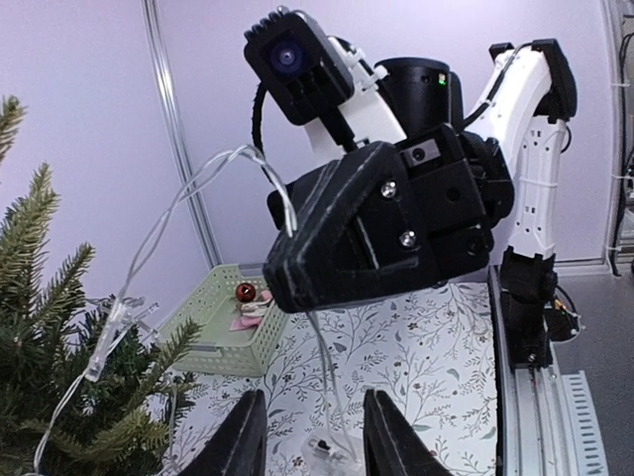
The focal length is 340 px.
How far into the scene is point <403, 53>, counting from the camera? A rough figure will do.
23 inches.
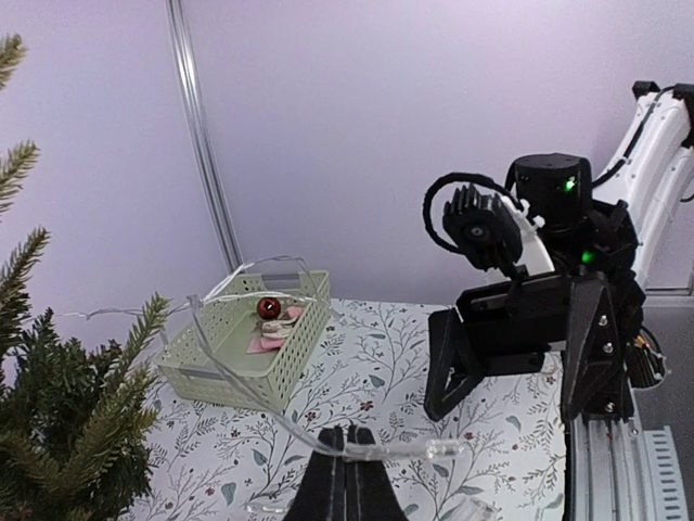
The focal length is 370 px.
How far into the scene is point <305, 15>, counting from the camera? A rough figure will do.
23 inches.
